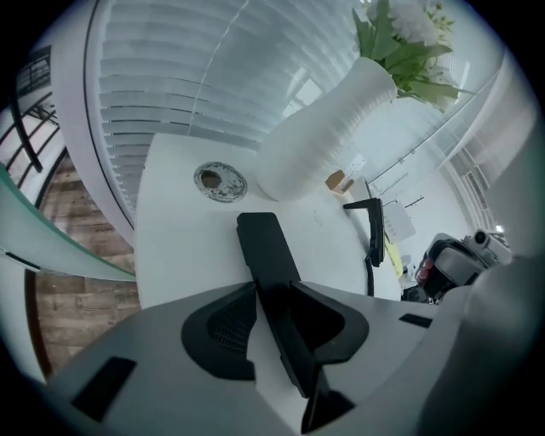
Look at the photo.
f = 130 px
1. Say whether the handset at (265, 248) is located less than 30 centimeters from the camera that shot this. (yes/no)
Yes
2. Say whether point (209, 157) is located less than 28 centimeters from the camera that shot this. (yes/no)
Yes
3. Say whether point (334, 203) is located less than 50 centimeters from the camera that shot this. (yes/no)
Yes
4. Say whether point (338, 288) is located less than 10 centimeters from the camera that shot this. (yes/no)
No
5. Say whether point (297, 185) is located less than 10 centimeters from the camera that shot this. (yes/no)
No
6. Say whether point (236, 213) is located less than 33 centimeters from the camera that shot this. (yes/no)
Yes
